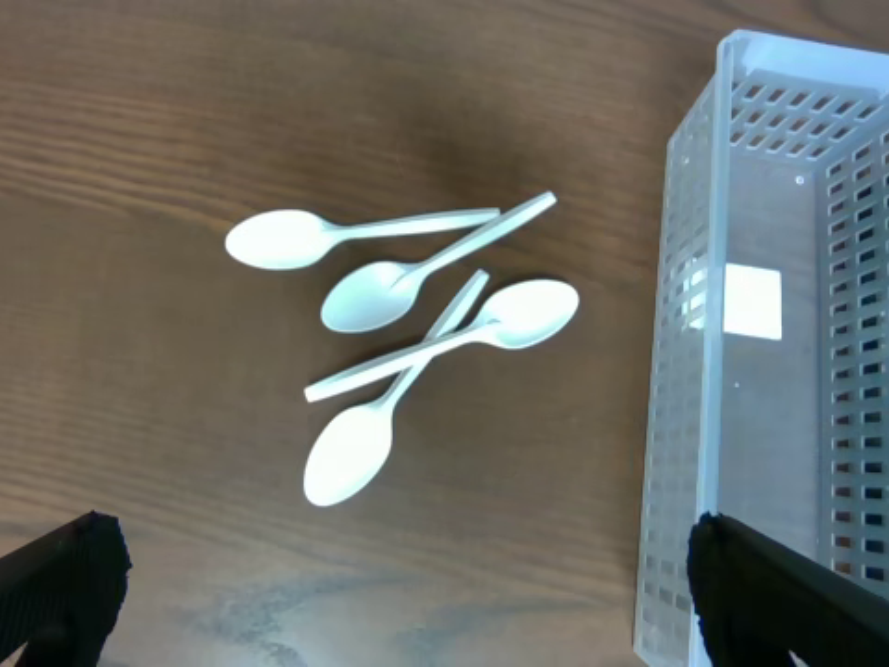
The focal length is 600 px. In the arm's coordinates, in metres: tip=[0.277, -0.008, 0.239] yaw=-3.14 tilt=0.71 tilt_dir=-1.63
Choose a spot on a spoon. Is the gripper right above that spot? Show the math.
Spoon: pixel (373, 295)
Where the gripper would land: (369, 506)
Gap right in the image ~ -0.001 m
Gap up in the image ~ 0.120 m
Image right, in the arm's axes = (cos(yaw), sin(yaw)) = (cos(-3.14), sin(-3.14)) = (-1.000, -0.002)
Image up, in the arm's axes = (-sin(yaw), cos(yaw)) = (0.002, -1.000)
Move = gap right * image right + gap up * image up = -0.001 * (-1.000, -0.002) + 0.120 * (0.002, -1.000) = (0.001, -0.120) m
Goal = tip + move = (0.277, -0.008) + (0.001, -0.120) = (0.278, -0.128) m
Distance to move = sqrt(0.001**2 + (-0.120)**2) = 0.120 m
Lined up (within 0.02 m)? 0.120 >= 0.02, so no
